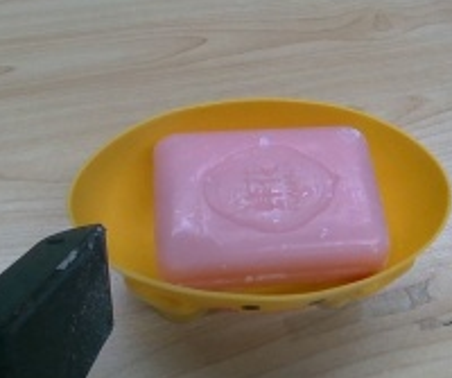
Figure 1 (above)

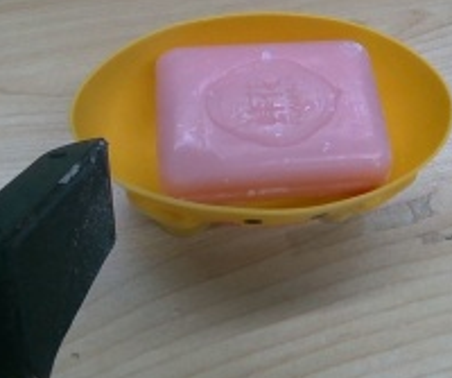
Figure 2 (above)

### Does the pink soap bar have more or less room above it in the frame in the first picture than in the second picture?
more

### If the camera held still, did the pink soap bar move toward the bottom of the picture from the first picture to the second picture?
no

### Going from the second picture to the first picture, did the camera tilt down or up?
up

